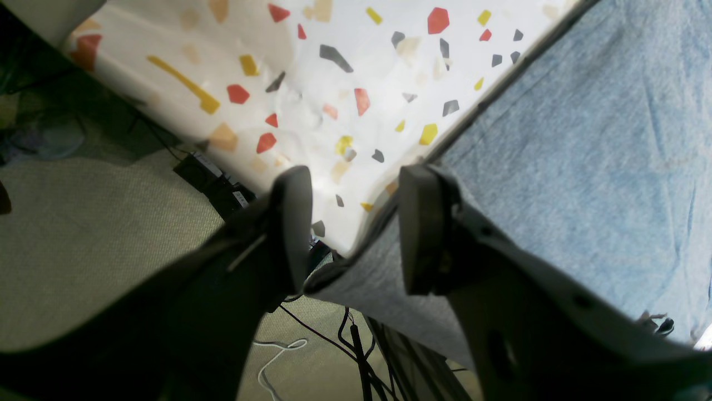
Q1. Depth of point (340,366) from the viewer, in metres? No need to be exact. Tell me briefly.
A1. From where the picture was taken, point (340,366) is about 1.30 m away.

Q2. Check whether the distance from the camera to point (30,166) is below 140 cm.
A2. Yes

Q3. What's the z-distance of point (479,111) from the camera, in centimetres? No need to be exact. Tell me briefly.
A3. Along the camera's viewing axis, point (479,111) is 19 cm out.

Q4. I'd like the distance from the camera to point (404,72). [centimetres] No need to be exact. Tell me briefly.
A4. Point (404,72) sits 17 cm from the camera.

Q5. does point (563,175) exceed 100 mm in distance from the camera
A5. Yes

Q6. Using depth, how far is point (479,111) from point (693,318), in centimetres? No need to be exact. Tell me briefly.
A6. The straight-line distance between point (479,111) and point (693,318) is 46 cm.

